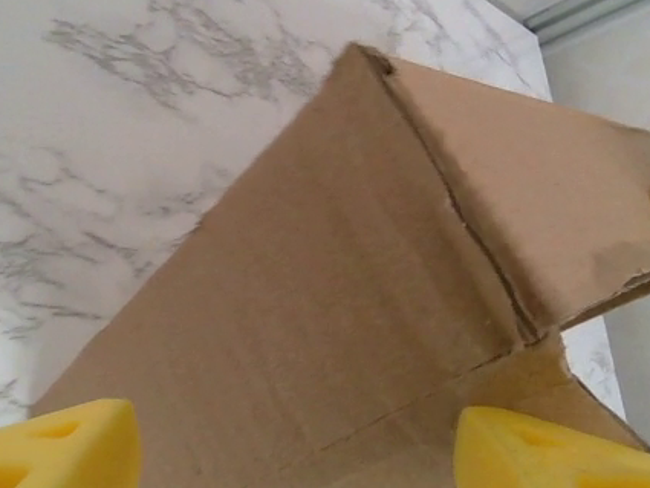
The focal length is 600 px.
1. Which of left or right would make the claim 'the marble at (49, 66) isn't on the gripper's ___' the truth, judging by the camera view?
right
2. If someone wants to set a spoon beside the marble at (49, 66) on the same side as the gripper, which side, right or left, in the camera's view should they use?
right
